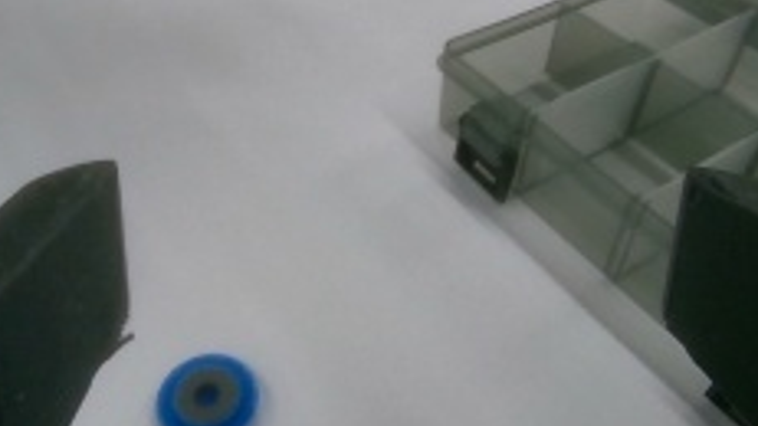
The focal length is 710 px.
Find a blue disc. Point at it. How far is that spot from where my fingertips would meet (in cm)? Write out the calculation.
Where the fingertips would meet: at (386, 205), depth: about 11.2 cm
Blue disc: at (208, 394), depth: about 20.6 cm
Forward = object depth - fingertip depth = 20.6 - 11.2 = 9.4 cm
Right of the fingertips: about -4.4 cm
Down from the fingertips: about 6.2 cm
Straight-line distance = sqrt(forward^2 + right^2 + down^2) = sqrt(9.4^2 + (-4.4)^2 + 6.2^2) = 12.1 cm
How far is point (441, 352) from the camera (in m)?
0.221
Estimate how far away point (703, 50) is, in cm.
28.4
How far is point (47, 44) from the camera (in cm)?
34.5
